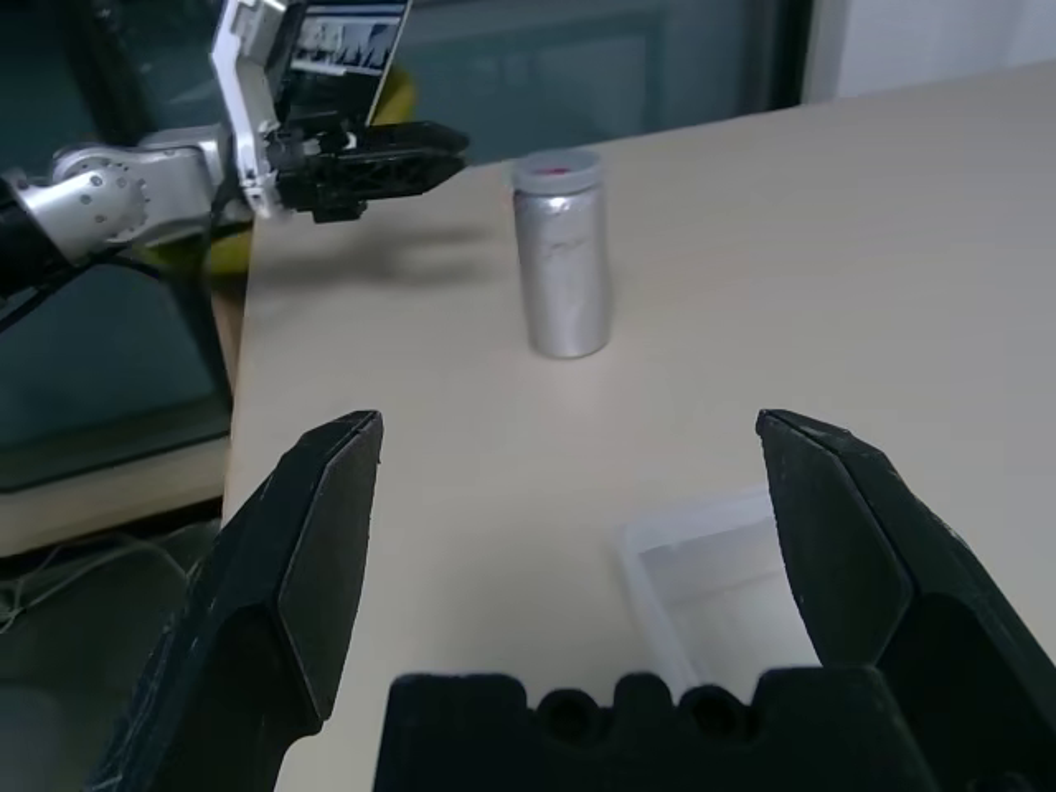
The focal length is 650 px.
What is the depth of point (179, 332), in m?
1.22
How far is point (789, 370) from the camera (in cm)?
36.2
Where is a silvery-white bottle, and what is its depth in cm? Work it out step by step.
Location: (558, 198)
Endpoints: (554, 150), (571, 356)
Span in the image = sqrt((571 - 554)**2 + (356 - 150)**2) = 207 px
Physical span ~ 11.9 cm
Distance from the camera = focal length * physical span / span in the image = 650 * 11.9 / 207 = 37.4 cm
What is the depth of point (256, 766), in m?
0.08
